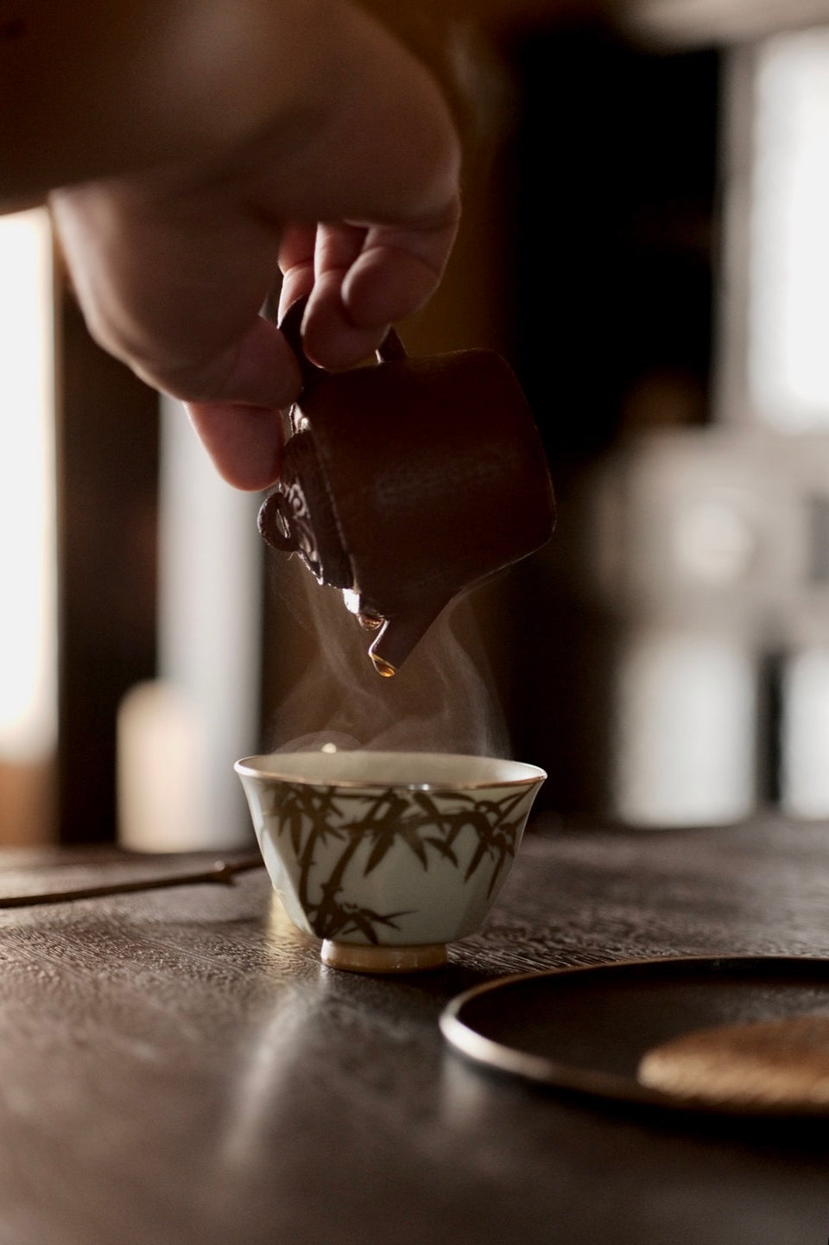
What depth does the camera see the cup foot near <382, 956> at?
a. 18.7 in
b. 40.8 in
c. 195.4 in
d. 89.3 in
a.
distance from camera to the teapot spout near <400, 638>?
a. 33.5 in
b. 18.9 in
c. 10.6 in
b.
What's the distance from my viewpoint to the surface at <484, 865>?
a. 10.3 in
b. 18.9 in
b.
From the camera, how far is the white porcelain teacup near <388, 846>?
a. 81.5 in
b. 18.5 in
c. 49.7 in
d. 30.3 in
b.
What's the range from the camera to the gold rim of teacup near <400, 784>?
a. 18.4 in
b. 10.5 in
c. 56.3 in
d. 32.2 in
a.
What's the distance from my viewpoint to the brown clay teapot near <408, 483>?
a. 6.4 in
b. 18.2 in
c. 12.9 in
d. 9.1 in
b.
